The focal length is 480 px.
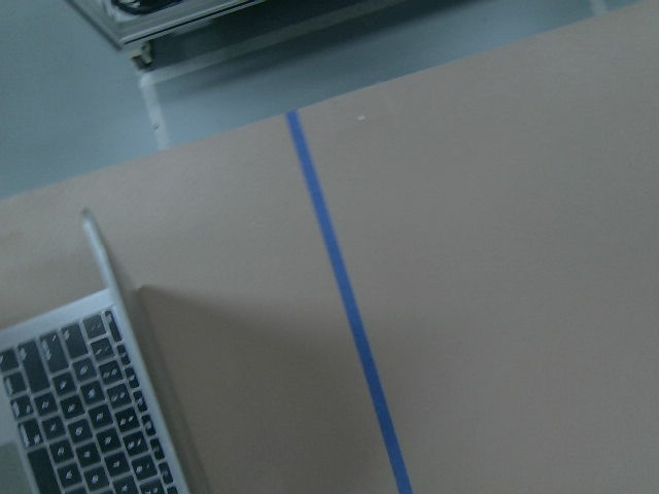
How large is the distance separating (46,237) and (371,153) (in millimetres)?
271

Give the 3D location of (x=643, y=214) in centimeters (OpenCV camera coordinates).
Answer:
(24.1, -2.6, 36.6)

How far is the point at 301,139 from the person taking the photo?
38.6cm

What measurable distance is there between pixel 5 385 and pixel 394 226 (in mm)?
323

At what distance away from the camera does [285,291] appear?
0.376 meters

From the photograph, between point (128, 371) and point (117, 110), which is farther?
point (117, 110)

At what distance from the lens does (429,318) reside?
0.370m

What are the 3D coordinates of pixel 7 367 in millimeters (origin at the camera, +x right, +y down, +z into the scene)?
(-246, 91, 364)

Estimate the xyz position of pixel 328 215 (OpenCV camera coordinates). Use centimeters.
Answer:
(0.0, -2.7, 38.0)

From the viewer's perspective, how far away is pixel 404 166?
380 millimetres

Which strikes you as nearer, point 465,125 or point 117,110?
point 465,125

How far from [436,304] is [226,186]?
0.626 feet

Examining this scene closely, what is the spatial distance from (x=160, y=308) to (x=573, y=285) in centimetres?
32.2

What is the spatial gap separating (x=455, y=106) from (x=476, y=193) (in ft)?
0.238

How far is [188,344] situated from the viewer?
1.236 feet

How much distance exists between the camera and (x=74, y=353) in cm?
36.3

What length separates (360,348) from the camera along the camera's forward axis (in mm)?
371

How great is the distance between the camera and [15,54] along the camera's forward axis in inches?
49.53

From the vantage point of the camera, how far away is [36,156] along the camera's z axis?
1.243 m

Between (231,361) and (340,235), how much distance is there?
0.131 meters
